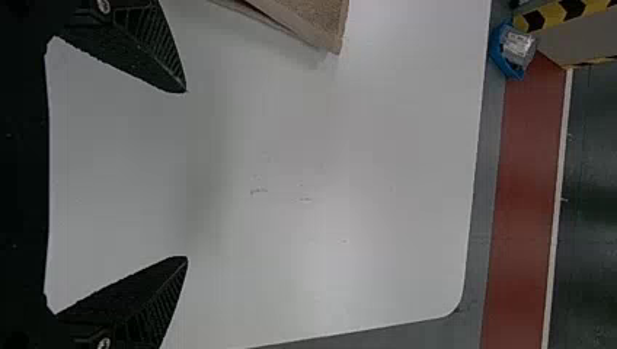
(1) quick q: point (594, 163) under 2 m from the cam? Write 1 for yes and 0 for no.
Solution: 0
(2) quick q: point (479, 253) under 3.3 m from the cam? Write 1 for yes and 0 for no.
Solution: 1
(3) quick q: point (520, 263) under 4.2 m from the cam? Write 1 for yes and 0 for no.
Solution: 1
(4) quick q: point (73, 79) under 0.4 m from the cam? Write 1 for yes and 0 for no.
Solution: 1
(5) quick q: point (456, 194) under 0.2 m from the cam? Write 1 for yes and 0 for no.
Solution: 0
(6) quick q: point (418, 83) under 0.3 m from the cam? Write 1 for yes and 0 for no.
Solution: 0
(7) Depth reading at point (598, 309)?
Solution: ~2.91 m
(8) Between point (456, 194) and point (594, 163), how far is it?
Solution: ~3.33 m
